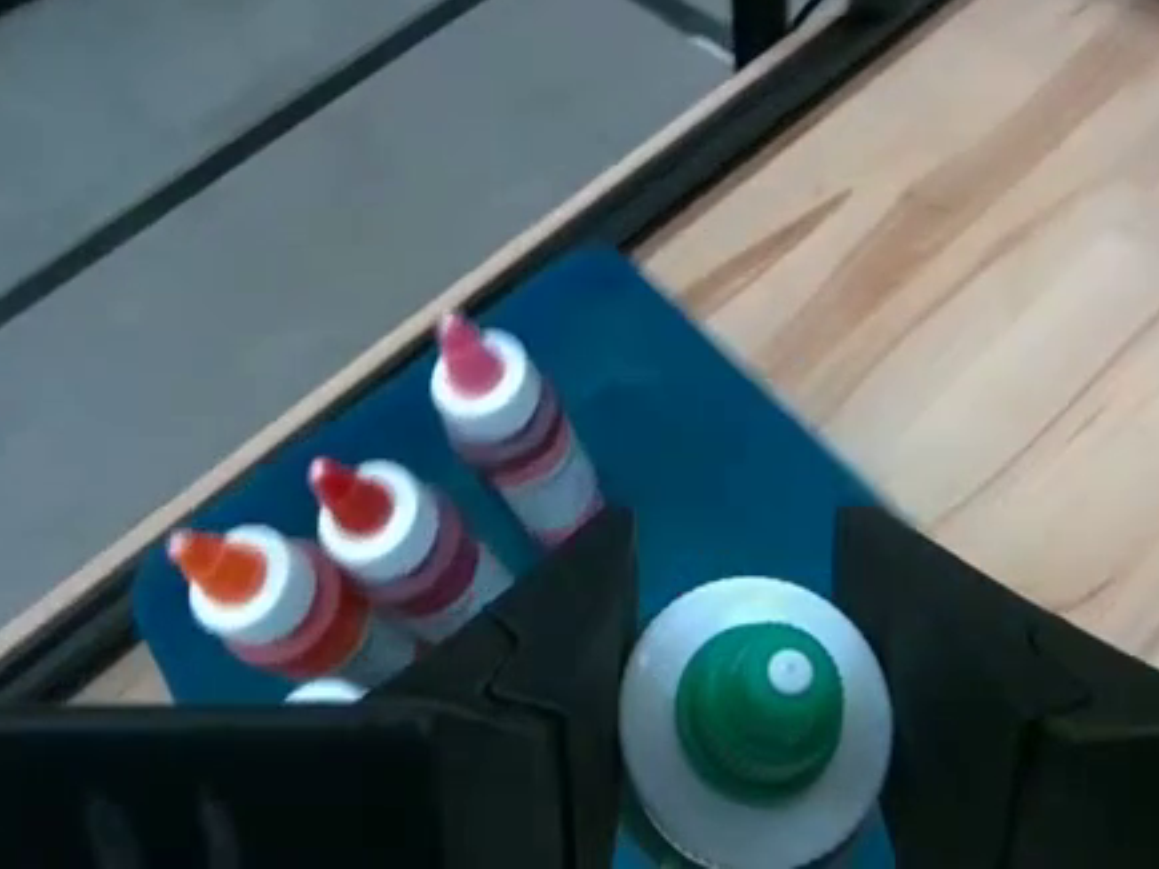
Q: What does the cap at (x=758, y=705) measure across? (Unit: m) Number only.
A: 0.015
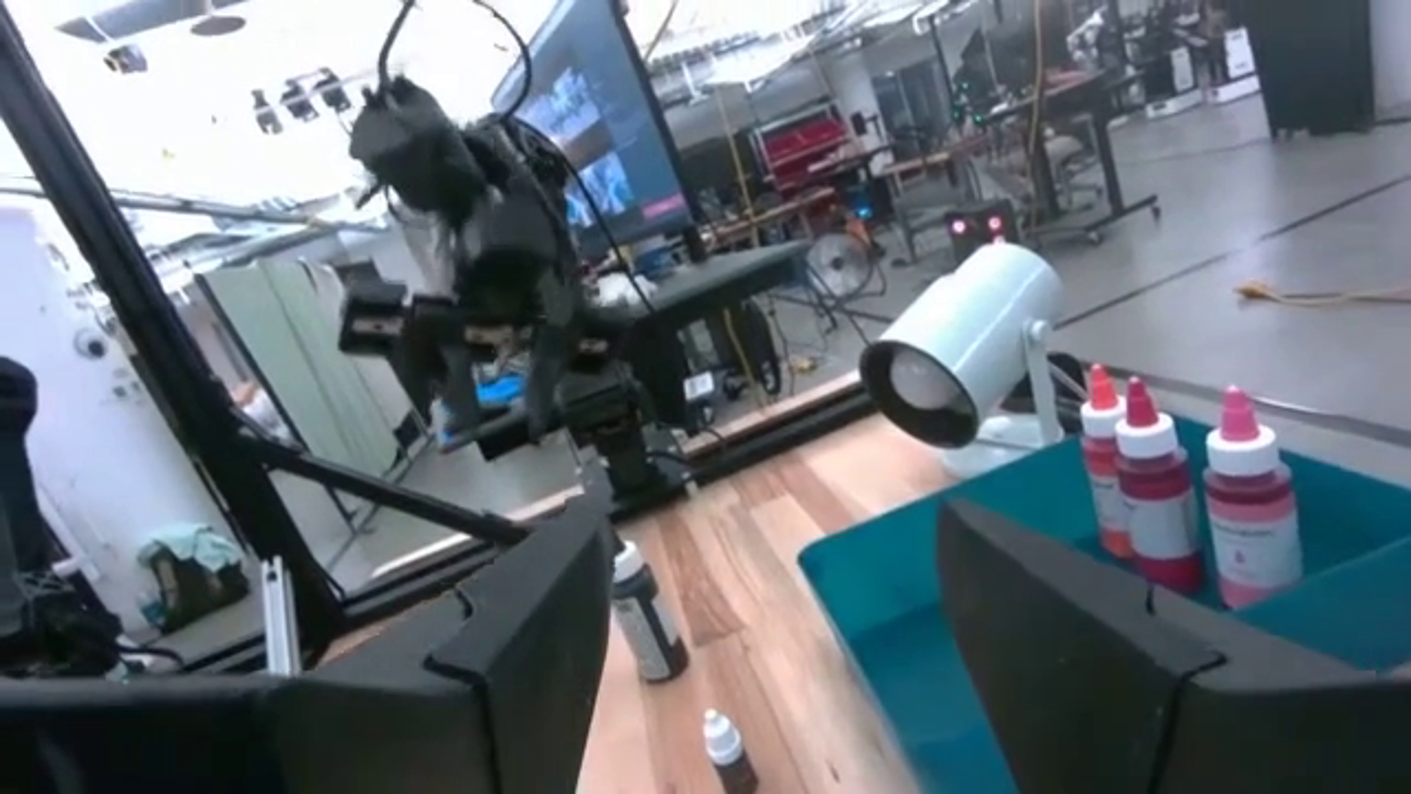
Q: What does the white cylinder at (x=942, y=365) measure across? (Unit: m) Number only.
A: 0.099
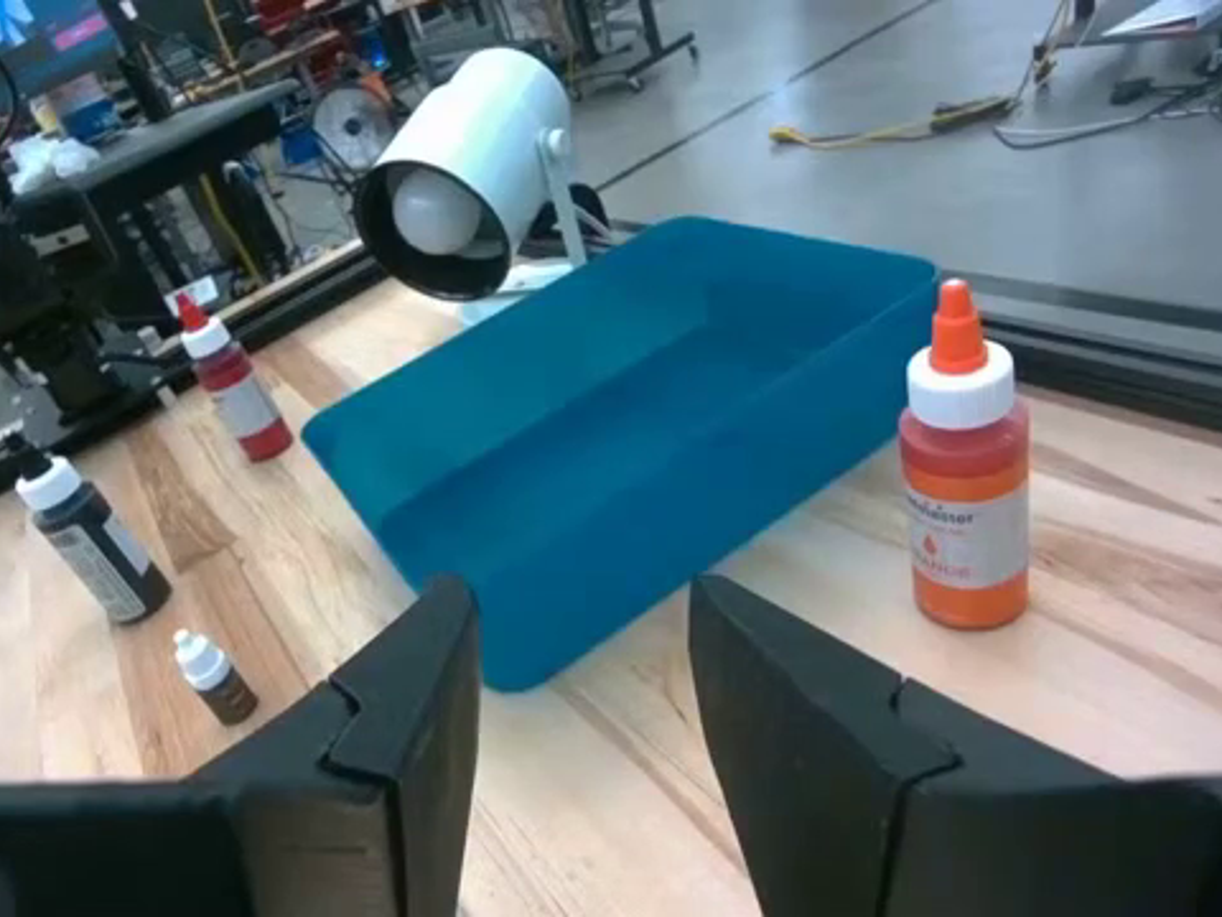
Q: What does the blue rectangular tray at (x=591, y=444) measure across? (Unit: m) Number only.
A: 0.262
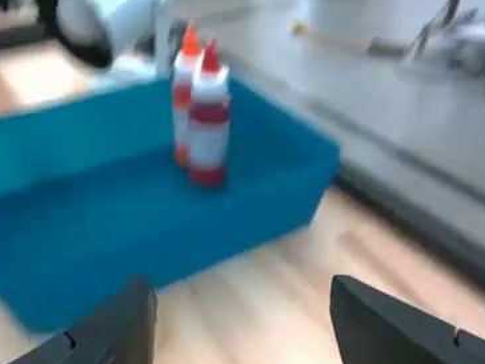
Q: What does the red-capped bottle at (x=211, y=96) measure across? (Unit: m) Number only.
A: 0.032
